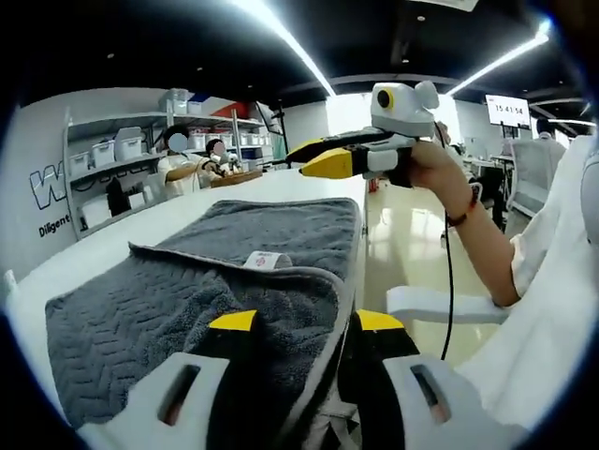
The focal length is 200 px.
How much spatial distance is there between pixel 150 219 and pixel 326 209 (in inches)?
24.27

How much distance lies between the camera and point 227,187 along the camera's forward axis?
107.8 cm

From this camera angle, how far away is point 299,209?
37.3cm

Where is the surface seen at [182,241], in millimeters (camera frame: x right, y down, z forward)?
(-202, 29, 287)

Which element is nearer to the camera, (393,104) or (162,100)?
(393,104)

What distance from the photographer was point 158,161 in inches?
85.44

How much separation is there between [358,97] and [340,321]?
5941 mm

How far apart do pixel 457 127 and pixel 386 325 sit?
658.6cm

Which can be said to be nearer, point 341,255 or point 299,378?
point 299,378

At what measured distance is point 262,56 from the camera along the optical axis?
2.396 meters

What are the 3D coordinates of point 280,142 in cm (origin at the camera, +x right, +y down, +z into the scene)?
(-24.8, -90.6, 205.1)

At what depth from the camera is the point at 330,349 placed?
88 millimetres

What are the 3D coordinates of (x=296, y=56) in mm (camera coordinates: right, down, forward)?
(-117, -3018, 2627)

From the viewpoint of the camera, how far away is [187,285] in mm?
158

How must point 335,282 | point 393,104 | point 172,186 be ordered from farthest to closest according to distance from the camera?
1. point 172,186
2. point 393,104
3. point 335,282

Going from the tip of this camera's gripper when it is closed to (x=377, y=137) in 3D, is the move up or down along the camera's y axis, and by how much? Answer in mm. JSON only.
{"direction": "up", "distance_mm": 160}

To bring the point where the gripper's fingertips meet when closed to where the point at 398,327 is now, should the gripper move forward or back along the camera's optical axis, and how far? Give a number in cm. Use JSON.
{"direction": "back", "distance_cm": 4.3}

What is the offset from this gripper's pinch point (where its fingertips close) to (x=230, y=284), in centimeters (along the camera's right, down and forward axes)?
(-5.6, -0.2, 2.3)

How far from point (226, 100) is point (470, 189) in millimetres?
4854

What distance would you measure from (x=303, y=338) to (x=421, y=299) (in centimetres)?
23.5

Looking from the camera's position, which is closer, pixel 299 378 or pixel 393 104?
pixel 299 378

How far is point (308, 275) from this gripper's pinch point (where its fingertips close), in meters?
0.020

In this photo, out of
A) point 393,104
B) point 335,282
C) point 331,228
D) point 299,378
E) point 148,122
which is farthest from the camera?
point 148,122

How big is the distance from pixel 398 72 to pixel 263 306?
5.369 m

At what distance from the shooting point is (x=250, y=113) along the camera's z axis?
4274 millimetres

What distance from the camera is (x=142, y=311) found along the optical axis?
0.117 metres

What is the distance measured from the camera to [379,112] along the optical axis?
208 millimetres
